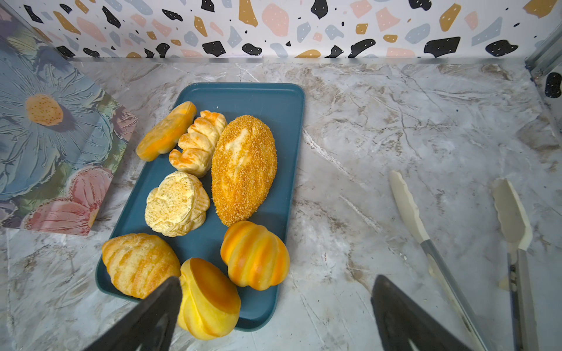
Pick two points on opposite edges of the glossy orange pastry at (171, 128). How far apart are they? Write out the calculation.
Physical size ≈ 12.8 cm
Edge pixels: (141, 159), (194, 106)
Size in pixels = √((194 - 141)² + (159 - 106)²) = 75 px
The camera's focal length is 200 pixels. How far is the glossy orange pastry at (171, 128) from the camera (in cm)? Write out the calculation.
Depth = focal length × physical size / size in pixels = 200 × 12.8 / 75 = 34.1 cm
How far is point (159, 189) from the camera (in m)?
0.28
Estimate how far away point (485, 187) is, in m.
0.27
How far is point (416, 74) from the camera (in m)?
0.37
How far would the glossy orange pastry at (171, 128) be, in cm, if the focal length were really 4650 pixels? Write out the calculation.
Depth = focal length × physical size / size in pixels = 4650 × 12.8 / 75 = 793.6 cm
